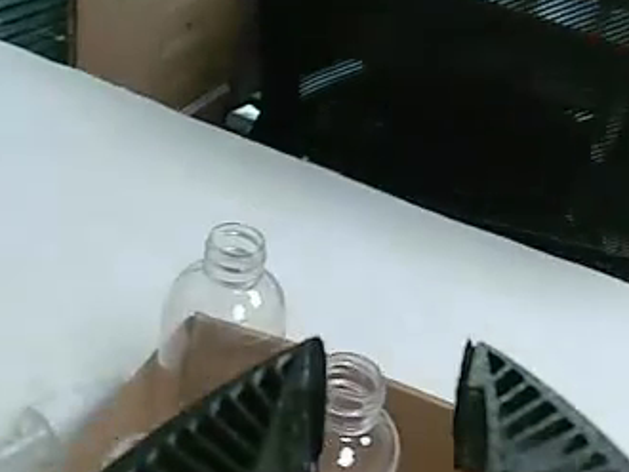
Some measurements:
Question: How far from the camera would you say point <107, 452> is (cm)? No need to be exact.
Answer: 28

Question: Now find how far point <84, 271> is from point <222, 297>. I need it in cm. No need to be exact.
Answer: 17

Question: From where this photo was taken, how far away is point <357, 195> (cm)? No need to be exact.
Answer: 52

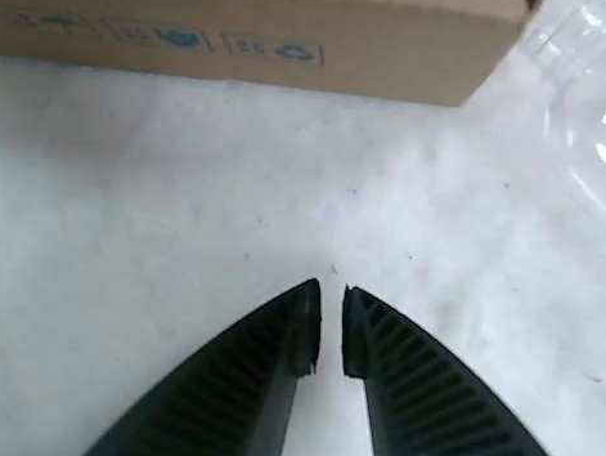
Question: How far from the camera would you say point <142, 95> is (cm)? No need to be exact.
Answer: 17

Question: Now find how far point <142, 95> is from point <35, 205>. I need it in cm. No need to be exact.
Answer: 4

Question: From where this photo was taken, how far away is point <260, 332> (cm)? No need to be exact.
Answer: 12

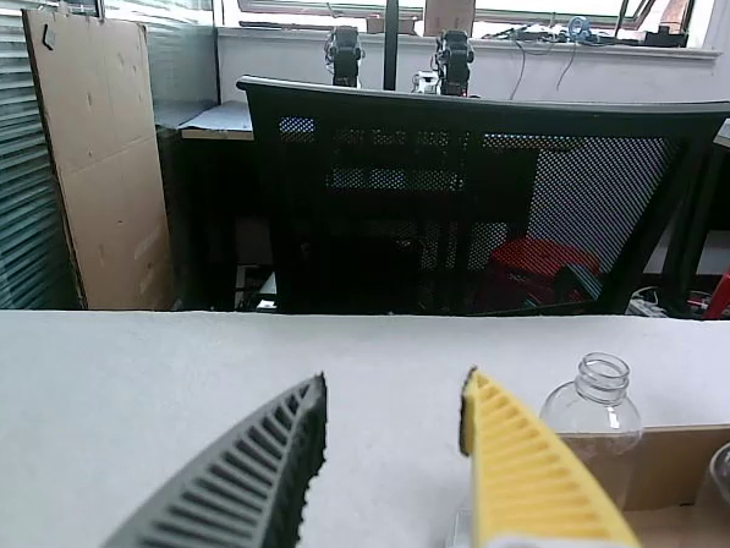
Question: How far from the camera would you say point <12, 437> is (cm)? No need to be exact.
Answer: 33

Question: Now find how far point <12, 437> is from point <599, 274>. I need it in cm. No need to be exact.
Answer: 60

Question: From where this photo was taken, how far away is point <7, 121> (cm)? No need to be exact.
Answer: 89

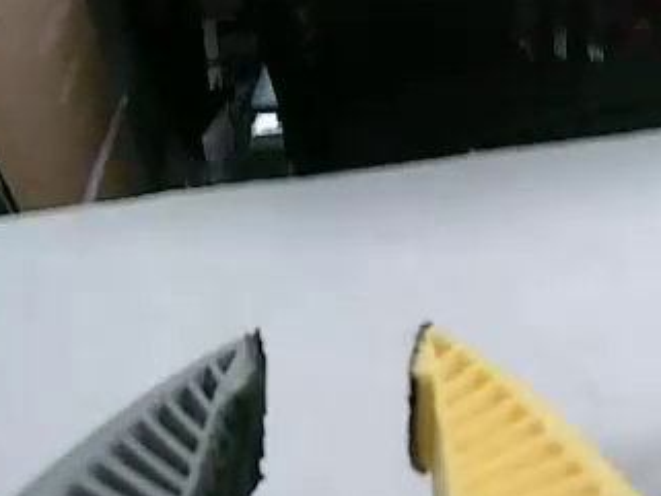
Question: How far from the camera would you say point <106, 210> is (cm)? No need to be exact.
Answer: 51

Question: Now find how far point <106, 210> is from point <5, 474>. I need it in cm. No need to be exact.
Answer: 17

Question: From where this photo was taken, how far away is point <404, 52> (cm)? No need to be exact.
Answer: 64

